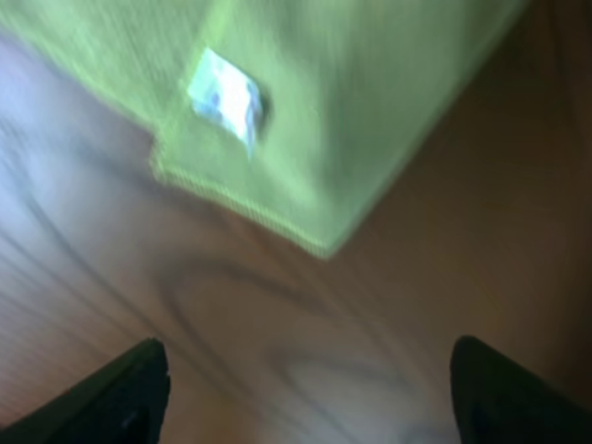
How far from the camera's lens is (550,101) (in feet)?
0.702

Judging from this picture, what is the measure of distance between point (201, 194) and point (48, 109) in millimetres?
77

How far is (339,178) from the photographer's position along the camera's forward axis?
0.213 metres

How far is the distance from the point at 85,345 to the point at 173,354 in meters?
0.050

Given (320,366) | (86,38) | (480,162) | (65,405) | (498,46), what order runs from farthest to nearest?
(320,366) → (480,162) → (498,46) → (86,38) → (65,405)

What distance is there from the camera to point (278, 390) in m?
0.273

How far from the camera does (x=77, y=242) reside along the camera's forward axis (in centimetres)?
20.9

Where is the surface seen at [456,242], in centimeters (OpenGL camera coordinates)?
(9.9, -1.2, -24.4)

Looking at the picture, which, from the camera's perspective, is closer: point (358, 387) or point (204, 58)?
point (204, 58)

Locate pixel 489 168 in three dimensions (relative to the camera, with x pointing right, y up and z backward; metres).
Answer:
(0.110, 0.031, -0.226)

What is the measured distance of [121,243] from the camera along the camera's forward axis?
0.213 m

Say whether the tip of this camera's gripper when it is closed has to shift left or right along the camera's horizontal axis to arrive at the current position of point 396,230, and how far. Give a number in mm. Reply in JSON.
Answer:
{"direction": "right", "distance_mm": 57}

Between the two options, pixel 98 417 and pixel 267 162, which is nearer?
pixel 98 417

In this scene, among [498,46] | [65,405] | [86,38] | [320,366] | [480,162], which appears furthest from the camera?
[320,366]

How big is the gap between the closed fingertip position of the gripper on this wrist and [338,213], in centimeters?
13.5

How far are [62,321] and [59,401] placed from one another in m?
0.185

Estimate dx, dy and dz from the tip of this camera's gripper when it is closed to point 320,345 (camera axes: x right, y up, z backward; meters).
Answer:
(0.014, -0.046, -0.166)

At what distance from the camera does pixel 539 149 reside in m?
0.225

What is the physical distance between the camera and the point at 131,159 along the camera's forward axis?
195 mm

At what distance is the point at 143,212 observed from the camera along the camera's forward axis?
20.7 cm

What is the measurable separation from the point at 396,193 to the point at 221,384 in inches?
6.54

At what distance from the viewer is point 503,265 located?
257mm

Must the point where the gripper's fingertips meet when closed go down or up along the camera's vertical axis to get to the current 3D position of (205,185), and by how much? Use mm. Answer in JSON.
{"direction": "up", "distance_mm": 53}

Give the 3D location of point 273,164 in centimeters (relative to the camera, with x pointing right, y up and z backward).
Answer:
(-1.1, 2.9, -20.4)

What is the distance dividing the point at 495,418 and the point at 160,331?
20.8 cm

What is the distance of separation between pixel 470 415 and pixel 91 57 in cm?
19.0

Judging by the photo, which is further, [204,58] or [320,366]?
[320,366]
